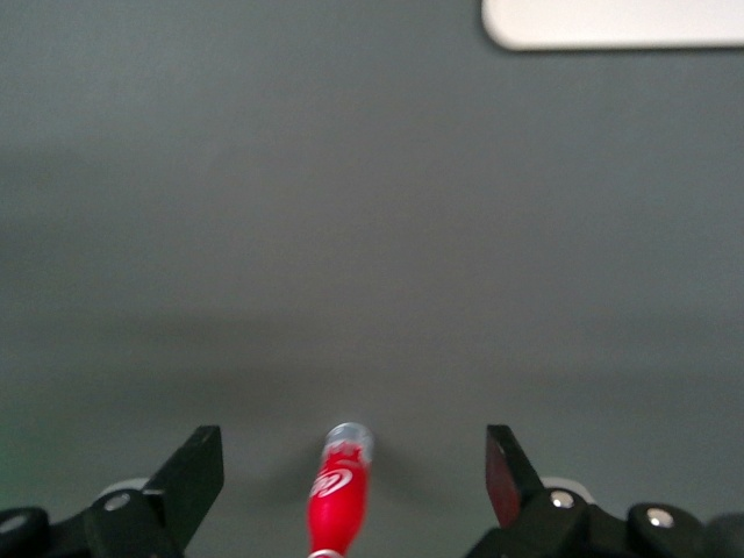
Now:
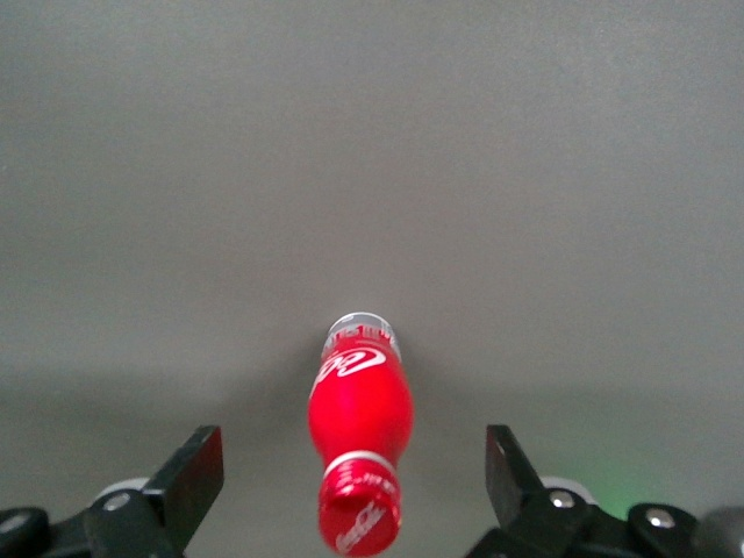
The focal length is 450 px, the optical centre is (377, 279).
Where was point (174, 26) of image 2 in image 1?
[214, 273]
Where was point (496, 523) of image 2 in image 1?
on the gripper
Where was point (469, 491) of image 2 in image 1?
[426, 530]
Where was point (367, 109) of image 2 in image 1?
[336, 312]
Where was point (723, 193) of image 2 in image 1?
[584, 343]
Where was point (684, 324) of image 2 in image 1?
[565, 426]
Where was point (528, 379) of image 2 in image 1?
[458, 463]
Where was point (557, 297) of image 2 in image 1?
[473, 413]
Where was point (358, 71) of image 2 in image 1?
[328, 290]
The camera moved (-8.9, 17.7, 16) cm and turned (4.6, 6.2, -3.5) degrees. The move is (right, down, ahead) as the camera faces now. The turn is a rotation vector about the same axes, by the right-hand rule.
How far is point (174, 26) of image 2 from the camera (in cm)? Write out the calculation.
Match in image 1: (214, 273)
Lens distortion: small
With the camera's turn undone = (214, 273) rotated by (-4.6, -6.2, 3.5) degrees = (156, 298)
Parallax in y = 298 - 26 = 272 px
Pixels from centre = 298 - 279 = 19 px
Depth = (focal length * move down - pixels from centre * move ahead) / parallax = (450 * 17.7 - 19 * 16) / 272 = (7965 - 304) / 272 = 7661 / 272 = 28.2 cm
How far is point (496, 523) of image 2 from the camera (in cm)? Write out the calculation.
Match in image 1: it moves with the camera, so can't triangulate
Estimated depth: about 35.4 cm
